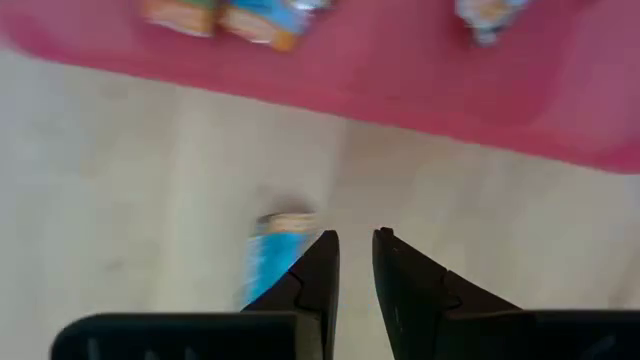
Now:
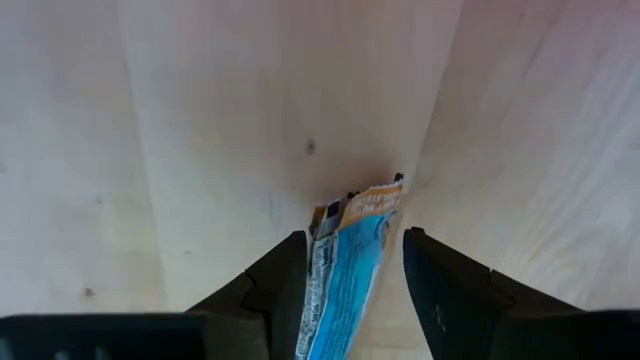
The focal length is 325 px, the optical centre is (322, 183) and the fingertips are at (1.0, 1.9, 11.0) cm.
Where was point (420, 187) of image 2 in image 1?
[328, 215]
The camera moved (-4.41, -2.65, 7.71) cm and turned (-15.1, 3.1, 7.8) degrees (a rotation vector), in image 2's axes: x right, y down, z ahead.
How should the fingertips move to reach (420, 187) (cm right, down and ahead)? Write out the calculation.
Match in image 1: (328, 215)
Lens distortion: small
Corrected for the turn = (328, 215) rotated by (15.1, -3.1, -7.8) degrees = (309, 129)
Parallax in x = 309 − 420 = -111 px
Pixels from centre = 309 − 322 = -13 px
Depth = (focal length × move right − pixels from centre × move ahead) / parallax = (325 × (-4.41) − (-13) × 7.71) / (-111) = (-1433.25 − (-100.23)) / (-111) = -1333.02 / (-111) = 12.0 cm
Right of the camera = (x − centre x) × depth / focal length = (420 − 322) × 12.0 / 325 = 3.6 cm
Down from the camera = (y − centre y) × depth / focal length = (187 − 183) × 12.0 / 325 = 0.1 cm
From the fingertips = (right, down, depth) − fingertips = (3.6, 0.1, 12.0) − (1.0, 1.9, 11.0) = (2.6, -1.8, 1.0) cm
Between the fingers? no
